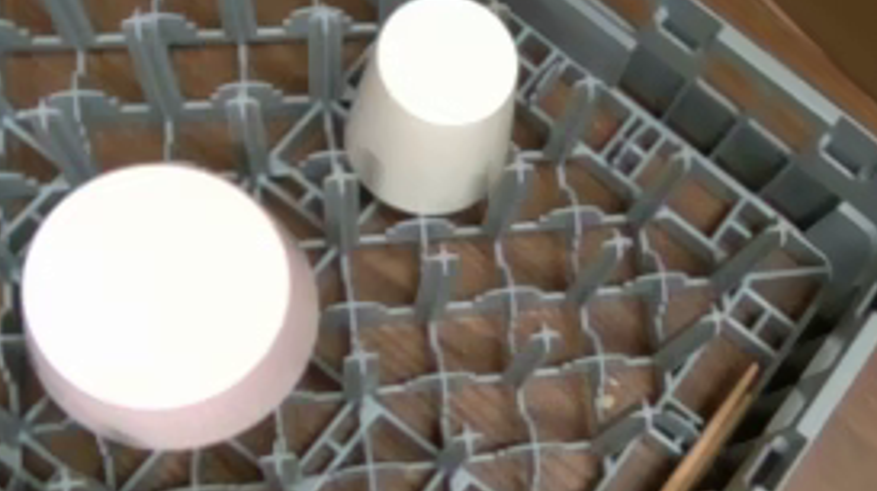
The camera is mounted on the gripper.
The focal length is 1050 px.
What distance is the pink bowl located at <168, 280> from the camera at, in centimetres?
40.1

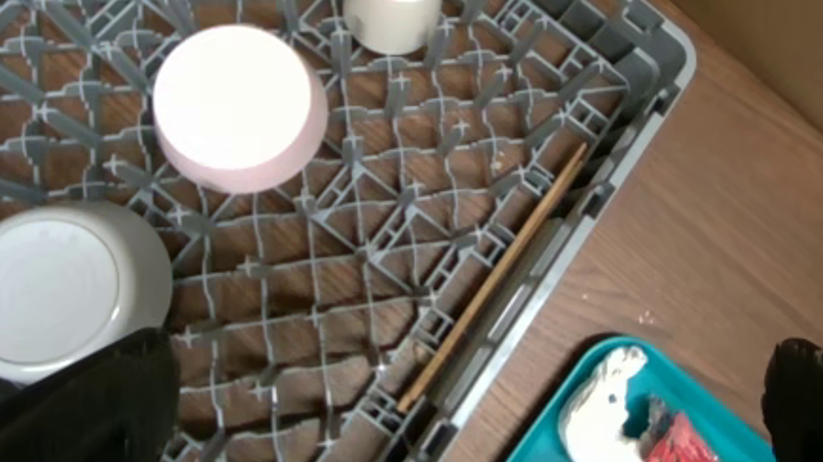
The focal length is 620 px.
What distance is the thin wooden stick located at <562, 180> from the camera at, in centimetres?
50.8

